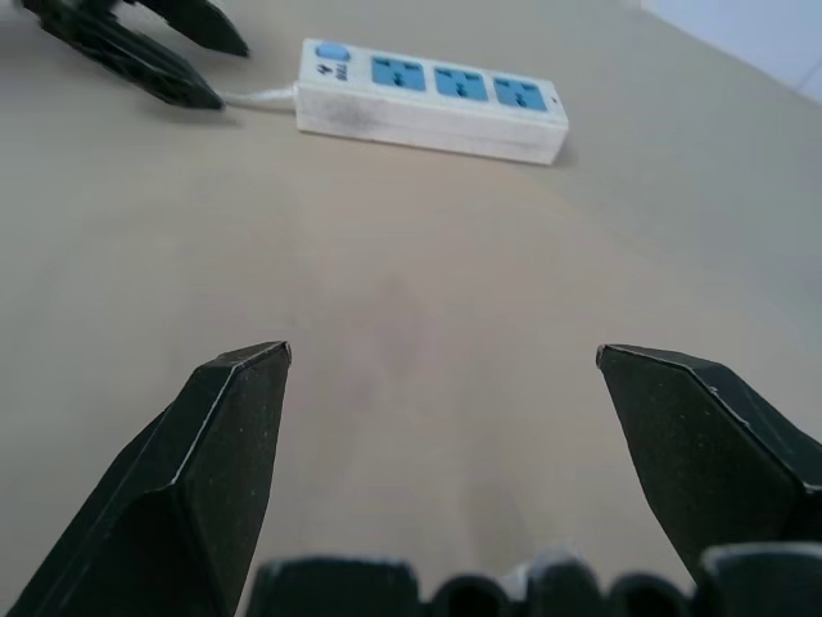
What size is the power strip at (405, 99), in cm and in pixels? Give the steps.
Actual size: about 17.4 cm
Edge pixels: (297, 83), (567, 123)
Size in pixels = sqrt((567 - 297)^2 + (123 - 83)^2) = 273 px
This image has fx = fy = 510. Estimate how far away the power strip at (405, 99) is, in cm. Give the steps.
Distance from the camera = focal length * actual size / size in pixels = 510 * 17.4 / 273 = 32.5 cm
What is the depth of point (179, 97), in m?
0.293
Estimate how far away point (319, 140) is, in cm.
32.7
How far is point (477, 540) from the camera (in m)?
0.185
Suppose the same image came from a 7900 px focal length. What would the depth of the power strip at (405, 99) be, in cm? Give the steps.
Distance from the camera = focal length * actual size / size in pixels = 7900 * 17.4 / 273 = 503.5 cm
